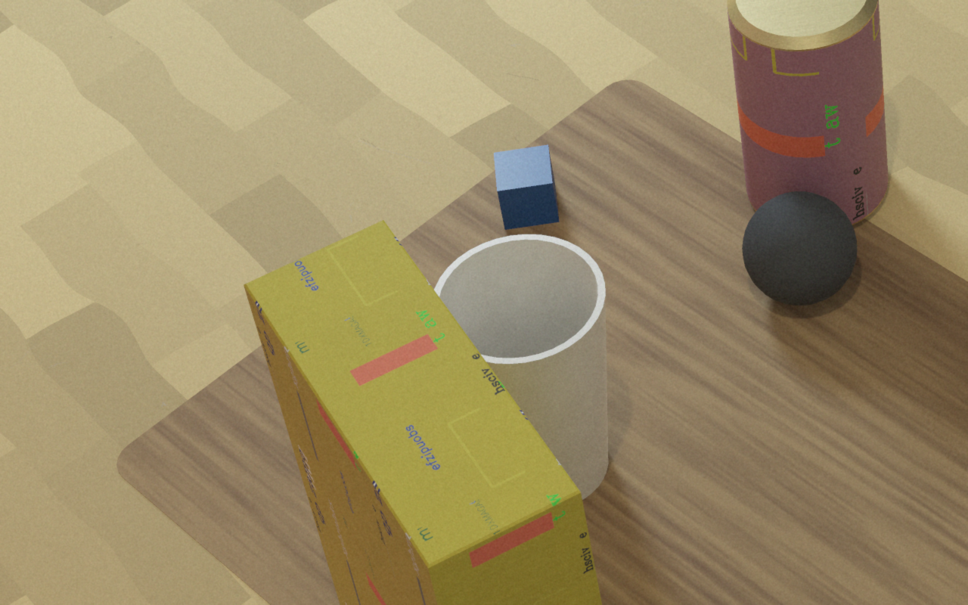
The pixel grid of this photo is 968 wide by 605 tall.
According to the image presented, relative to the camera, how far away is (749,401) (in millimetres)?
1226

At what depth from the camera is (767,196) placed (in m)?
1.279

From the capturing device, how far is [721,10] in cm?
140.4

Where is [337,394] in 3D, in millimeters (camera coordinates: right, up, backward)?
(-51, -32, -967)

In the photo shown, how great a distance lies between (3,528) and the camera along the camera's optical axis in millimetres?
1238

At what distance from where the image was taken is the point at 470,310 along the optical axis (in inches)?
46.18

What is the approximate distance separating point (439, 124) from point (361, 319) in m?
0.398

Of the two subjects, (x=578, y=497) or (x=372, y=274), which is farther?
(x=372, y=274)

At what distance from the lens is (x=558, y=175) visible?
1339 millimetres

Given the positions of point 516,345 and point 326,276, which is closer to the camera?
point 326,276

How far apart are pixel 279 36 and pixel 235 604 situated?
364 millimetres

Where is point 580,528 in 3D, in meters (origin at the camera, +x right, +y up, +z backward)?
(0.032, -0.076, -0.935)

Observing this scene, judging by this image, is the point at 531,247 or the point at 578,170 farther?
the point at 578,170

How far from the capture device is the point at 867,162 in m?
1.262

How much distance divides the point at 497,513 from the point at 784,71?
14.17 inches

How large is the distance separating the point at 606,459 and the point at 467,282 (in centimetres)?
10.4

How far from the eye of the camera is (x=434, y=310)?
988 millimetres

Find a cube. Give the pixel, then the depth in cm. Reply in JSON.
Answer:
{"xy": [525, 187], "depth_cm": 130.0}

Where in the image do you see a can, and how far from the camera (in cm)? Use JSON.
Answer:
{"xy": [811, 100], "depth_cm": 122.2}
